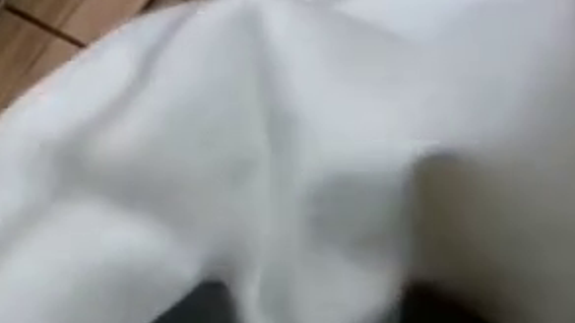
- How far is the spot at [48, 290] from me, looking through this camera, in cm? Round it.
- About 10 cm.
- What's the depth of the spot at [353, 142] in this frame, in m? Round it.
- About 0.09 m.
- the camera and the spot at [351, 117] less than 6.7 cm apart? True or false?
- False.
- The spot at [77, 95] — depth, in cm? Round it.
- About 11 cm.
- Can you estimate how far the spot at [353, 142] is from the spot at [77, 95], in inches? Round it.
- About 2 in.
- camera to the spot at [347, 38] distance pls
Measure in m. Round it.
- About 0.10 m.
